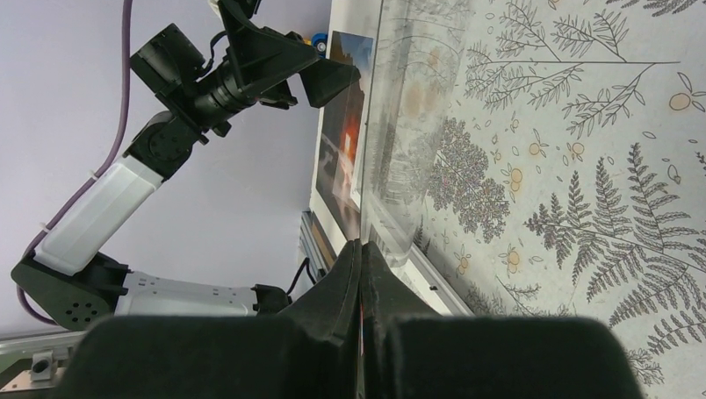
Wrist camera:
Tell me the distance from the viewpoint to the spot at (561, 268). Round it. 23 centimeters
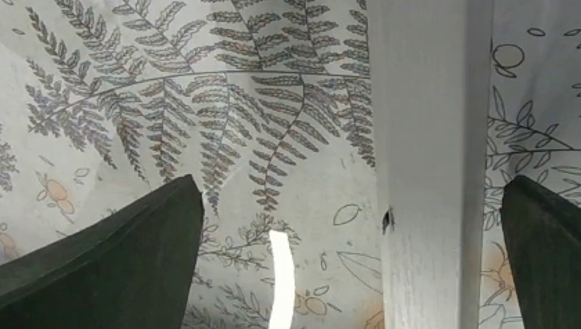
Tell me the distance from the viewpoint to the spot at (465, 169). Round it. 13 centimeters
